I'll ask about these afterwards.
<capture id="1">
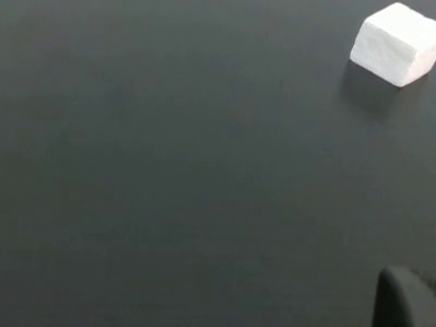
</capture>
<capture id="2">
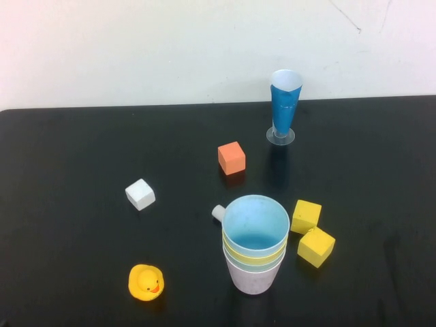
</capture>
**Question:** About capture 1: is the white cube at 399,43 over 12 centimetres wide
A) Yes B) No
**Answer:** B

